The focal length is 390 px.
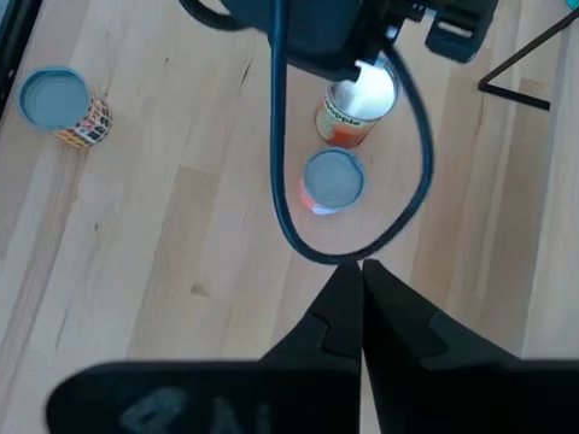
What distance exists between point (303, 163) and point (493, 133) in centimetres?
24.5

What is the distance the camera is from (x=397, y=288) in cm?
8.3

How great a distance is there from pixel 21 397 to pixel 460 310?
475 millimetres

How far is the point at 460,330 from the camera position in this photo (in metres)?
0.064

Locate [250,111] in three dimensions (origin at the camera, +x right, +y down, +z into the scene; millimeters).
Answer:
(-44, -122, 447)

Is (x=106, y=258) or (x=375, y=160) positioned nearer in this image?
(x=106, y=258)

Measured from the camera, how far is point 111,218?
0.424 m

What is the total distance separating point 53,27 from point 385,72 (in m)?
0.371

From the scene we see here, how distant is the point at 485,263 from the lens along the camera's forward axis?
1.471 feet

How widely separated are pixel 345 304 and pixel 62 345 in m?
0.428

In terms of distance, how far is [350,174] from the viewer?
1.294ft

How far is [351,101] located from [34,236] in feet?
1.158

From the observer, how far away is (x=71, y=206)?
42.2 cm

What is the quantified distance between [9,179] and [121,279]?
0.518 ft

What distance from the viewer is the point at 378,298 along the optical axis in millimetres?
79

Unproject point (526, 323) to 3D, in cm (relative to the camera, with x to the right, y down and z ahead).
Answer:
(18.8, 8.5, 29.3)

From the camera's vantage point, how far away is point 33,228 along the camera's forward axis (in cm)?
41.8

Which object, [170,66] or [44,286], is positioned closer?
[44,286]

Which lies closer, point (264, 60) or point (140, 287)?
point (140, 287)

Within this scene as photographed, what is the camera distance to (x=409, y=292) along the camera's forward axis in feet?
0.268

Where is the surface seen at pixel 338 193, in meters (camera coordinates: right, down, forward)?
(0.050, -0.024, 0.391)
